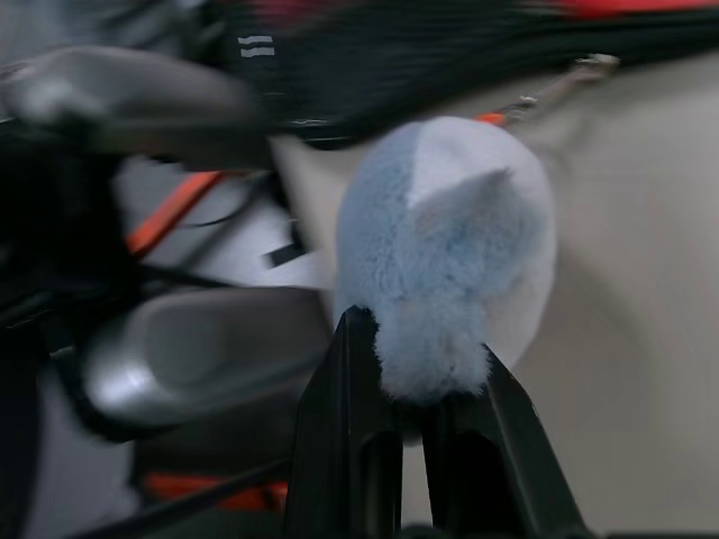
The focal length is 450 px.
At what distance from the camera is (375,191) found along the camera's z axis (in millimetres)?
83

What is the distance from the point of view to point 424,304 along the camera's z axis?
0.067 m

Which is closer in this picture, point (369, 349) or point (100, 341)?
point (369, 349)

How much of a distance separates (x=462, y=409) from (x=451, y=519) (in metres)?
0.018

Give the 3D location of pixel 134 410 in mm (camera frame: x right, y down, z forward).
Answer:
(-138, 89, 278)

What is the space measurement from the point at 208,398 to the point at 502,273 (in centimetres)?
26.6

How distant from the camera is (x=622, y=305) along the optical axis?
148mm

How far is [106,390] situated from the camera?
278 mm

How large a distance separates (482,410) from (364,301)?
0.086 ft

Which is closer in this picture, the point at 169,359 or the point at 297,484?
the point at 297,484

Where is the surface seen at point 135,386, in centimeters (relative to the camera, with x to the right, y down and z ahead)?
(-13.5, 7.2, 27.3)

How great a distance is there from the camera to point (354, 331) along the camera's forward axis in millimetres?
73

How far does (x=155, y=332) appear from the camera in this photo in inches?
11.11

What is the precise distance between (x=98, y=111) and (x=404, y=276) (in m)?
0.343

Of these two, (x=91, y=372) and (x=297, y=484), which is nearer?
(x=297, y=484)

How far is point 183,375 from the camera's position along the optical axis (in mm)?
284

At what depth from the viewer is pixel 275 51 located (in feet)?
0.631

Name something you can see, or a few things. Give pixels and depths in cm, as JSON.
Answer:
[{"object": "fluffy grey pouch", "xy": [449, 259], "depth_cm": 6.8}]
